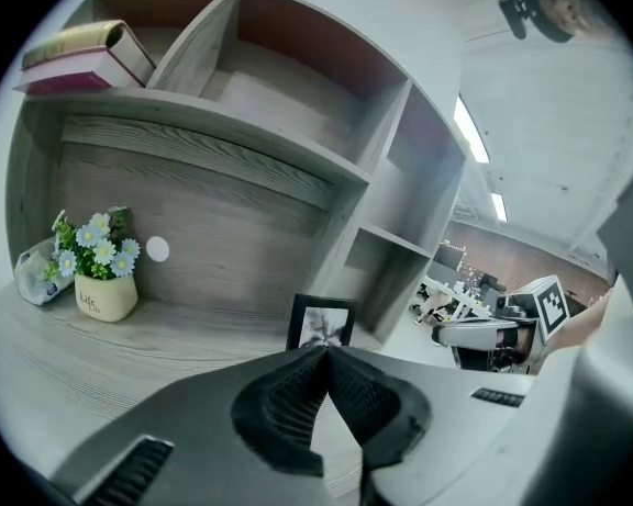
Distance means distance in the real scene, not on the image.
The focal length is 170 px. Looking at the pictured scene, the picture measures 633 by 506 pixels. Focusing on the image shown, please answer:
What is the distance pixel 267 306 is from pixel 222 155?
32.8cm

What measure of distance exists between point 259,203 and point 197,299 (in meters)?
0.244

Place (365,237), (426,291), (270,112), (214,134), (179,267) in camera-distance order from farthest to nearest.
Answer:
(426,291), (365,237), (179,267), (270,112), (214,134)

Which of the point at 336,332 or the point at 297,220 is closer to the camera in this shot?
the point at 336,332

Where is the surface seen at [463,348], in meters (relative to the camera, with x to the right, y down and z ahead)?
(0.190, 0.125, 0.150)

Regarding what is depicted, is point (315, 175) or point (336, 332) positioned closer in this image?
point (336, 332)

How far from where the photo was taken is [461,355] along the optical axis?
5.94 inches

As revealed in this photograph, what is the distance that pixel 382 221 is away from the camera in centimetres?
42.4

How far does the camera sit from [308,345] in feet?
0.787

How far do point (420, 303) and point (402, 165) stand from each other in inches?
133.88

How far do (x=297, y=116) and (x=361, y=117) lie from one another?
5.47 inches

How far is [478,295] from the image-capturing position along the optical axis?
164.0cm

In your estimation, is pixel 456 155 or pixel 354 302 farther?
pixel 456 155

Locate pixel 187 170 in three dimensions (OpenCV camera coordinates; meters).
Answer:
(-0.227, -0.145, 0.238)

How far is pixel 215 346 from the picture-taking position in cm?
24.8

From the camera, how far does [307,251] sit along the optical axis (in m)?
0.376

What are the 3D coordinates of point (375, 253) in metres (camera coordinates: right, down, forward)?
(0.167, -0.001, 0.452)

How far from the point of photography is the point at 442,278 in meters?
1.978

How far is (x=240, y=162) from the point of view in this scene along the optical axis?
0.844 feet

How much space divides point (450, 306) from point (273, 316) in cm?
336.2

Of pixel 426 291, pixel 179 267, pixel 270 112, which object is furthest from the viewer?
pixel 426 291

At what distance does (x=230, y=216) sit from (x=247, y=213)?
0.034 meters

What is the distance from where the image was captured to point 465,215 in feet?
14.210
